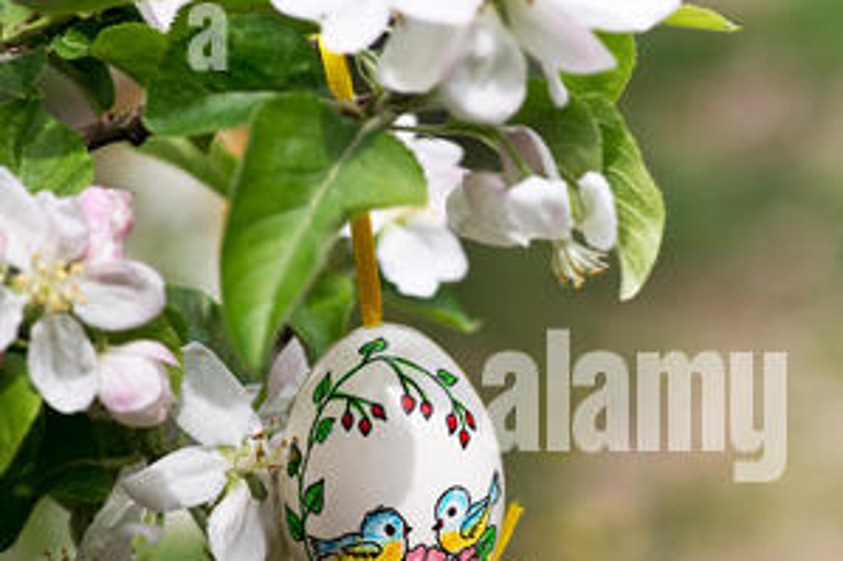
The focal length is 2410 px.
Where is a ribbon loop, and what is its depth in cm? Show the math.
Pixel: (362, 221)
Endpoints: (320, 40), (376, 325)
Span in pixels = √((376 - 320)² + (325 - 40)²) = 290 px
Physical span ≈ 5.8 cm
Depth = focal length × physical span / span in pixels = 2410 × 5.8 / 290 = 48.2 cm
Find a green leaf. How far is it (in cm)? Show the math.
Pixel: (300, 210)
Endpoints: (229, 334), (353, 122)
Span in pixels = √((353 - 229)² + (334 - 122)²) = 246 px
Physical span ≈ 4.2 cm
Depth = focal length × physical span / span in pixels = 2410 × 4.2 / 246 = 41.1 cm
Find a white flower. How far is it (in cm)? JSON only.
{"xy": [224, 460], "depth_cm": 45.6}
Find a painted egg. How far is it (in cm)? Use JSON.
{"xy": [390, 480], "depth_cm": 46.8}
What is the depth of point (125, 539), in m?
0.46
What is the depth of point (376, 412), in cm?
46.9
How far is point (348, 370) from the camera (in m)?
0.47
